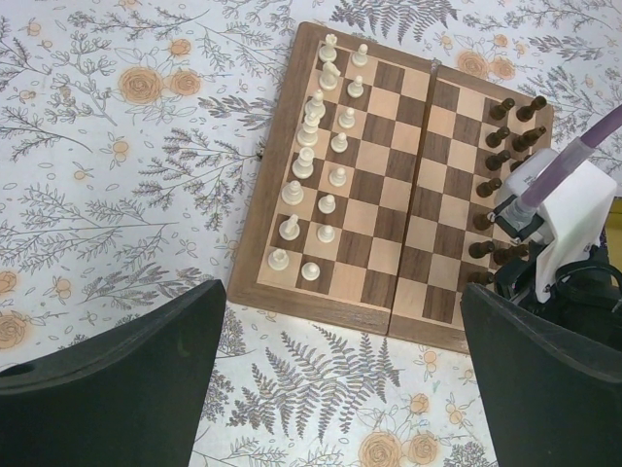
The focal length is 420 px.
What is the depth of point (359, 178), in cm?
39.7
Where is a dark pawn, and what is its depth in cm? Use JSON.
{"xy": [481, 248], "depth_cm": 38.9}
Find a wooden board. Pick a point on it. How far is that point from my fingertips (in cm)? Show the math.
Where the fingertips would meet: pixel (344, 290), depth ≈ 14.9 cm
Wooden board: pixel (347, 297), depth ≈ 37.1 cm
Forward = object depth - fingertip depth = 37.1 - 14.9 = 22.2 cm
Right of the fingertips ≈ -0.1 cm
Down from the fingertips ≈ 3.4 cm
Distance = √(forward² + right² + down²) = √(22.2² + (-0.1)² + 3.4²) = 22.5 cm
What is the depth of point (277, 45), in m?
0.437
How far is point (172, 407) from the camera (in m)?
0.104
